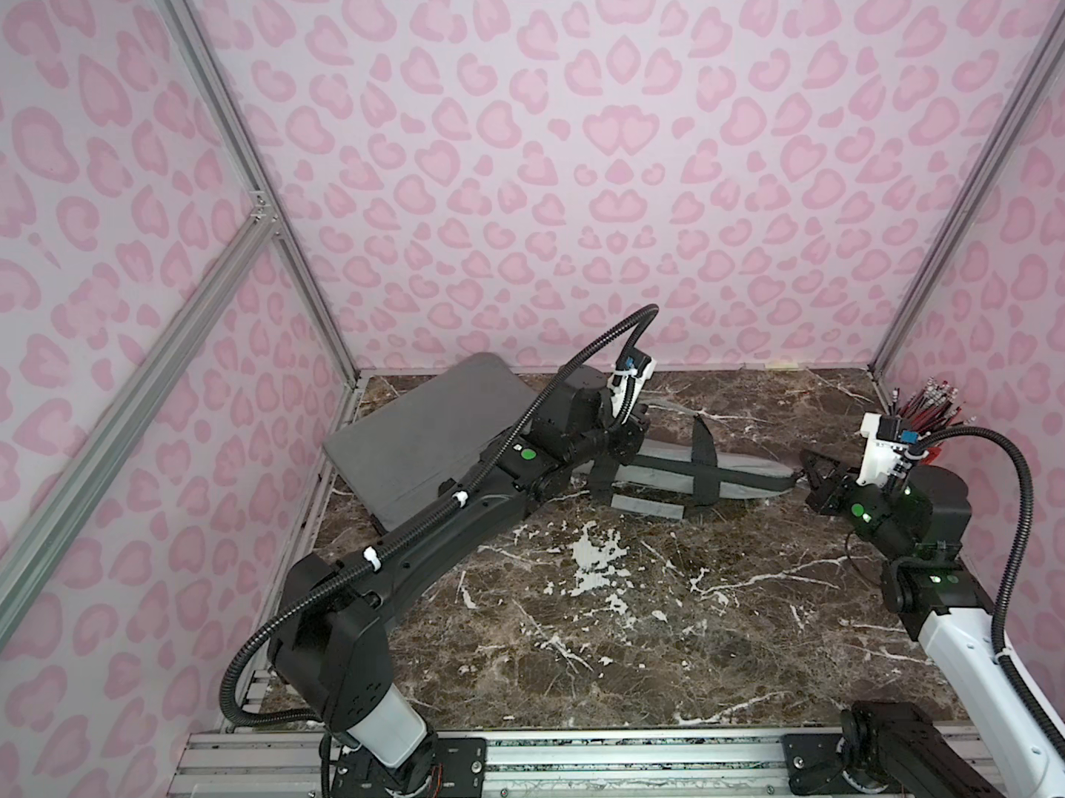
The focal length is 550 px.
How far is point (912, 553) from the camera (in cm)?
59.7
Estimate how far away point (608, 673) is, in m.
0.84
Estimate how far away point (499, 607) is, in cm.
90.3
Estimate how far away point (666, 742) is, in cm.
78.4
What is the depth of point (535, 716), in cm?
79.8
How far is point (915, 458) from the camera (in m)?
0.66
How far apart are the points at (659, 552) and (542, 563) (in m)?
0.20
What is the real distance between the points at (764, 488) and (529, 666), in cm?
44.1
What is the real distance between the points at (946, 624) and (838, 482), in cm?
19.2
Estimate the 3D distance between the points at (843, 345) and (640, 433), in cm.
76.5
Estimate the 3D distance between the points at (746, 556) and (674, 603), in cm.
15.5
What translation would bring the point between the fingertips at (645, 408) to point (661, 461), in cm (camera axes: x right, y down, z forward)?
2.4, 7.6, 0.6
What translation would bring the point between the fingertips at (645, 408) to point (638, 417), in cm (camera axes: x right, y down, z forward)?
-1.8, 1.3, -9.4
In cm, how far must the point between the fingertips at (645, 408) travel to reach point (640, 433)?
11.1
